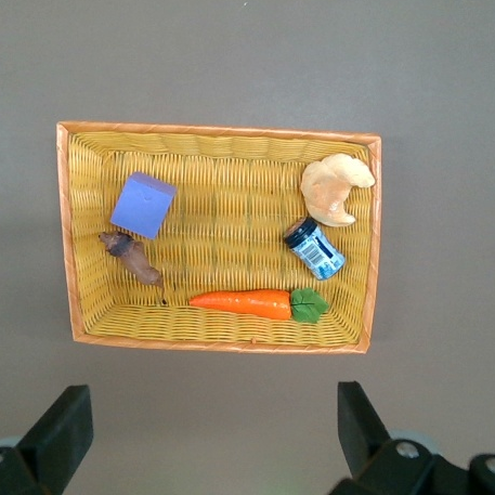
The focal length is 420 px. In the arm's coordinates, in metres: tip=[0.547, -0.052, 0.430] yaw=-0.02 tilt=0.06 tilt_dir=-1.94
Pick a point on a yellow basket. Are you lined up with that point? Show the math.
Yellow basket: at (235, 178)
Spot straight below the gripper: (239, 226)
Offset right in the picture ≈ -0.005 m
Offset up in the picture ≈ 0.066 m
Picture right, in the arm's axes = (cos(yaw), sin(yaw)) = (cos(-0.02), sin(-0.02)) = (1.000, -0.020)
Picture up, in the arm's axes = (-sin(yaw), cos(yaw)) = (0.020, 1.000)
Move = offset right · picture right + offset up · picture up = -0.005 · (1.000, -0.020) + 0.066 · (0.020, 1.000) = (-0.004, 0.066) m
Goal = tip + move = (0.547, -0.052) + (-0.004, 0.066) = (0.543, 0.014) m
Distance to move = √((-0.004)² + 0.066²) = 0.066 m
Lined up (within 0.02 m)? 0.066 ≥ 0.02, so no
